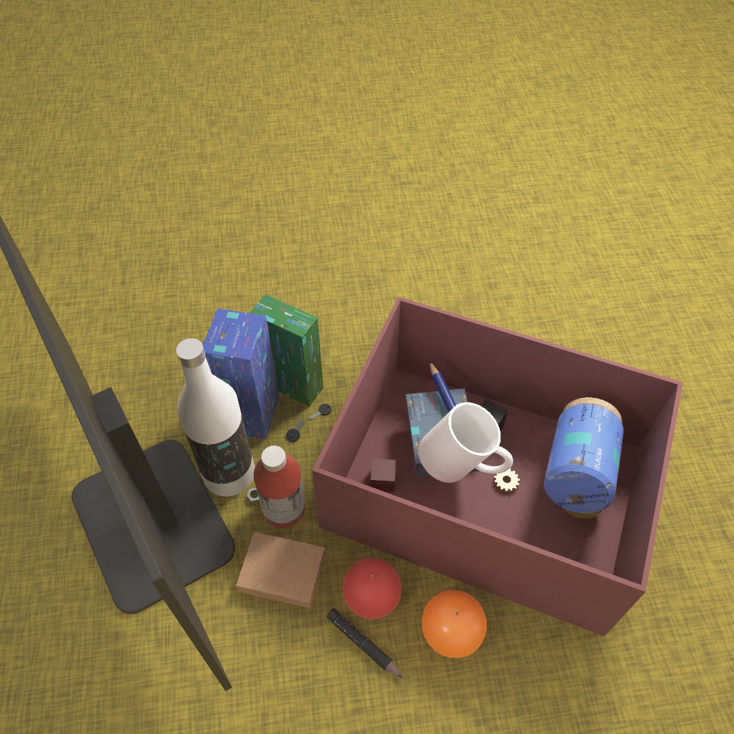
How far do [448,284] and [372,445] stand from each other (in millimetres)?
354

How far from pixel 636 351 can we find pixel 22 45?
1.546 m

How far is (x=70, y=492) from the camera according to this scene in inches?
41.60

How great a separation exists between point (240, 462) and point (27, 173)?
33.72 inches

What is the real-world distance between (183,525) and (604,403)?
60.1 centimetres

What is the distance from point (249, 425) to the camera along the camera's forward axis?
3.558 feet

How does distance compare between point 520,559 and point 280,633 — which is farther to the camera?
point 280,633

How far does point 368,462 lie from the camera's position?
3.555 feet

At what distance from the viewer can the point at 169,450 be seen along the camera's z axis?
3.565ft

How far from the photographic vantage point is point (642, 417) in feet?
3.424

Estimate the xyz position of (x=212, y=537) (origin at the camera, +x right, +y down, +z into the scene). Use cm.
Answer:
(-21.2, 23.4, 100.7)

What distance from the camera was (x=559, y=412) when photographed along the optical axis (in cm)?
110.9

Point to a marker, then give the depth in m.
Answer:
(442,388), 1.041 m

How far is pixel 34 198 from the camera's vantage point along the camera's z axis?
4.660ft

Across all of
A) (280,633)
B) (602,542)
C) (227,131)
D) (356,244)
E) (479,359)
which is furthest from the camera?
(227,131)

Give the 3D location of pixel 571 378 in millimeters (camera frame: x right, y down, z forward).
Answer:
(289, 16, 1037)

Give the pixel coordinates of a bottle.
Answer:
[280,487]

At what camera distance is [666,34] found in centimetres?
176.9

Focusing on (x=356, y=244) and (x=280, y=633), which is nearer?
(x=280, y=633)
